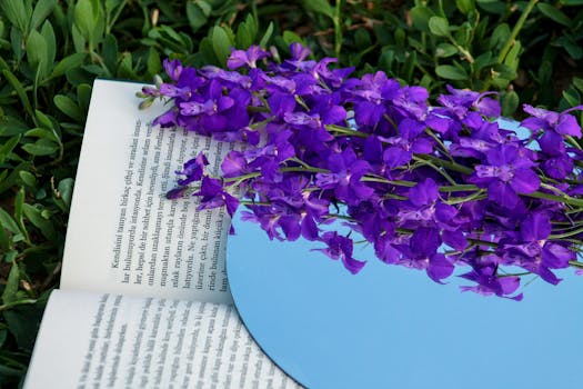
Q1. So how much further back is point 389,65 than the purple flower at 538,249, then? Reply in plain English.
A1. Along the optical axis, point 389,65 is offset behind the purple flower at 538,249 by 217 mm.

Q2. Quick check: how far is point 146,231 from the book page at 141,209? Reply in plain English.
A2. The real-world distance between point 146,231 and the book page at 141,209 is approximately 14 mm.

Q3. How far does the book page at 141,209 lie from the point of view of this shot? Reply in plain English.
A3. Looking through the camera, the book page at 141,209 is about 841 mm away.

Q4. Is the gap between the camera and the green leaf at 50,46 smaller than 2000 mm?
A4. yes

Q5. Is point 325,25 nearer to the camera than point 146,231, or the other way round? Reply in plain English.
A5. Looking at point 146,231 and point 325,25, what sits nearer the lens is point 146,231.

Q6. What's the depth to point 218,186? Reply in plain English.
A6. The distance between the camera and point 218,186 comes out to 753 mm.

Q7. Estimate, in the real 3D scene, the distance from the purple flower at 538,249 to the green leaf at 50,46. Reply in plain English.
A7. The direct distance between the purple flower at 538,249 and the green leaf at 50,46 works out to 358 mm.

Q8. Now find how far point 325,25 is from point 218,186. Reply in plain English.
A8. Measured in 3D, the distance from point 218,186 to point 325,25 is 263 mm.

